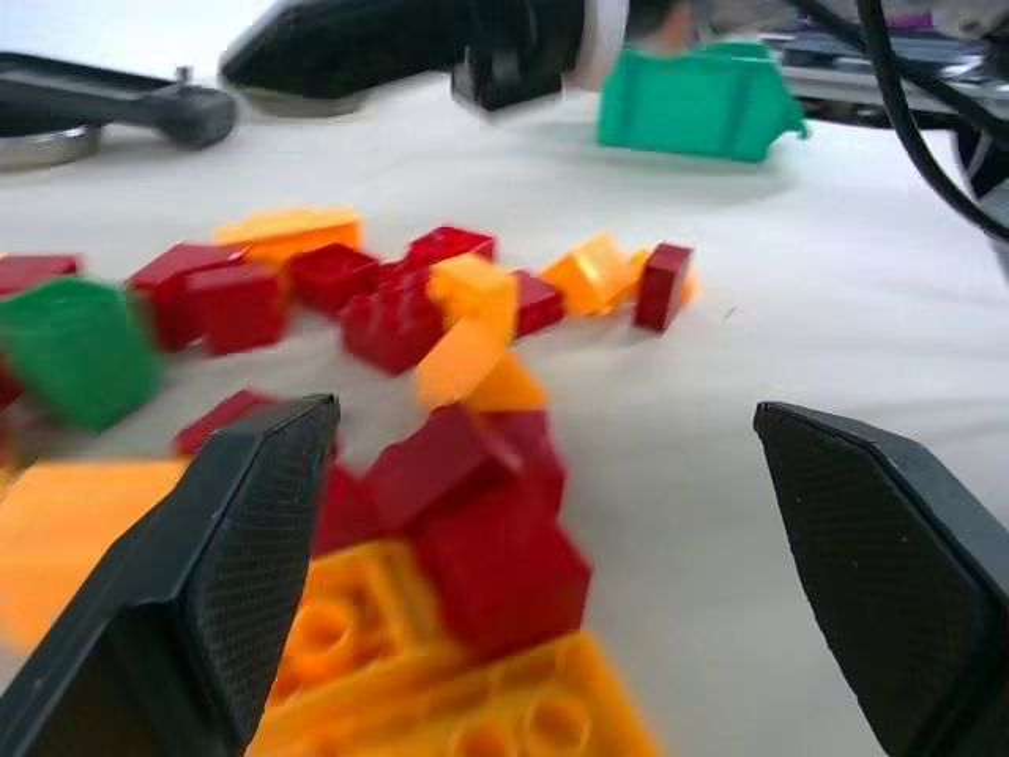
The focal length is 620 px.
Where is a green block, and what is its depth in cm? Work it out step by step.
Position in the image: (79, 350)
Edges: (49, 282), (111, 424)
Size in the image = sqrt((111 - 49)**2 + (424 - 282)**2) = 155 px
Real size ~ 5.2 cm
Depth = focal length * real size / size in the image = 620 * 5.2 / 155 = 20.8 cm
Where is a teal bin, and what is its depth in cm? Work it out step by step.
Position in the image: (716, 101)
Edges: (601, 102), (796, 102)
Size in the image = 796 - 601 = 195 px
Real size ~ 15.5 cm
Depth = focal length * real size / size in the image = 620 * 15.5 / 195 = 49.3 cm
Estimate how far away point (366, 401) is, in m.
0.23
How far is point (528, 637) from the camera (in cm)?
13.2
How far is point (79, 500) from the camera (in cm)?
14.2
